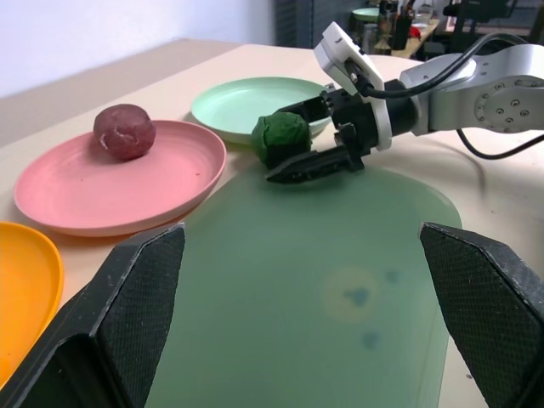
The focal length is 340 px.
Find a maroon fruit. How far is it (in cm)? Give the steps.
Pixel: (123, 129)
Endpoints: (105, 150), (144, 110)
Span in pixels = sqrt((144 - 105)**2 + (150 - 110)**2) = 56 px
True span ~ 5.9 cm
Distance from the camera = focal length * true span / span in pixels = 340 * 5.9 / 56 = 35.8 cm
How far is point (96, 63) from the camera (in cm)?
71.4
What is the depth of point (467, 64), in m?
0.280
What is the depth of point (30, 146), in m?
0.419
